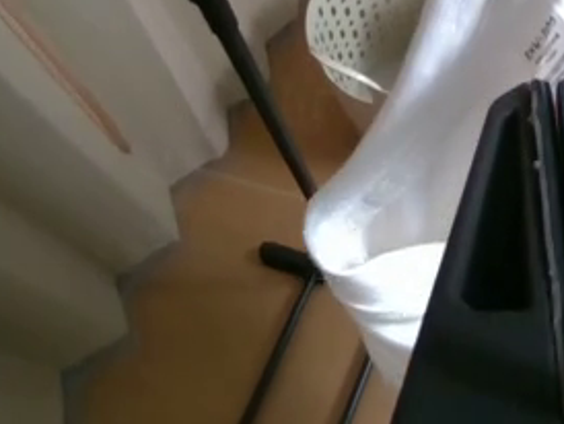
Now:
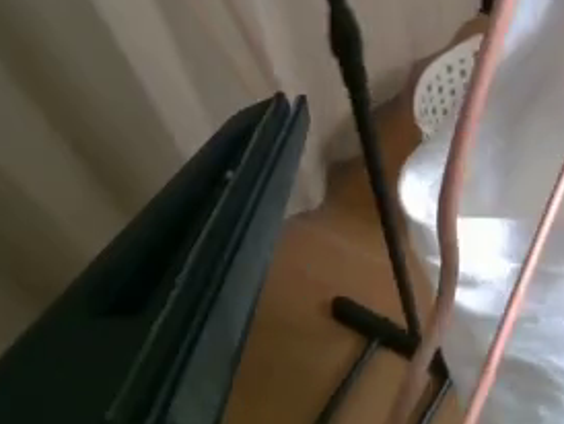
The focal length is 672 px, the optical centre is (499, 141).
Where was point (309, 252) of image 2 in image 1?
[226, 202]
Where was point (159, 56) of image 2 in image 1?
out of view
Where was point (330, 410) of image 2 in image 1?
[277, 357]
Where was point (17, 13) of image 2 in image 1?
out of view
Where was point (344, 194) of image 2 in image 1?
[252, 136]
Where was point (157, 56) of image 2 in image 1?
out of view
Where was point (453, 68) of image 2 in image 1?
out of view
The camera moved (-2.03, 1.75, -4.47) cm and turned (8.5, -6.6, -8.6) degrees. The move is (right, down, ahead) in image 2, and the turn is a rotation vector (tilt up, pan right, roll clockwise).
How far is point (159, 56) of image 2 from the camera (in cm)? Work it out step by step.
Match in image 1: out of view, so can't triangulate
Depth ≈ 95.1 cm
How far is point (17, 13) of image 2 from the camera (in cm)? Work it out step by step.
Match in image 1: out of view, so can't triangulate
Depth ≈ 75.9 cm
